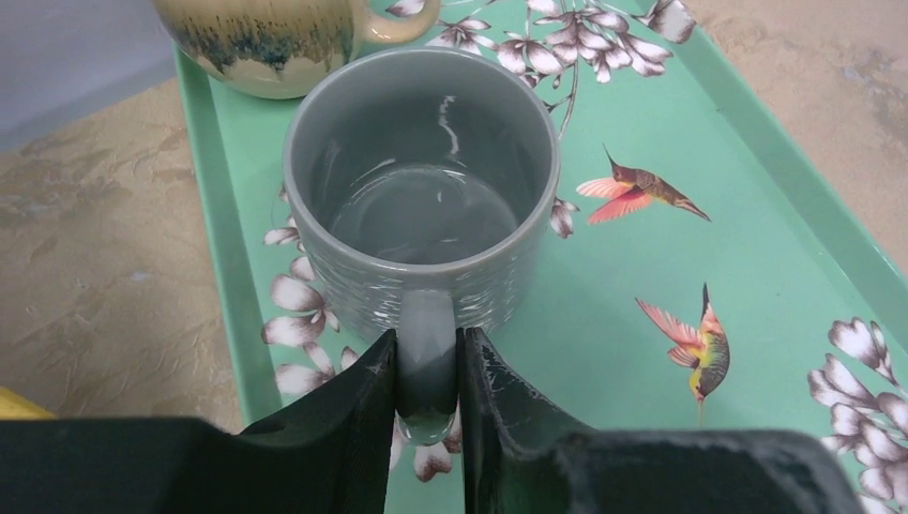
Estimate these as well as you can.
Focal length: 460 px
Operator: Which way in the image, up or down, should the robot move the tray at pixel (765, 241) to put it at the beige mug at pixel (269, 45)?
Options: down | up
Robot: up
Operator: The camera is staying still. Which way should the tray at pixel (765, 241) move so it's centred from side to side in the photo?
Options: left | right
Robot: left
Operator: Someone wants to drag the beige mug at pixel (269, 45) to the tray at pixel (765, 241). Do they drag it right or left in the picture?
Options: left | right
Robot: right
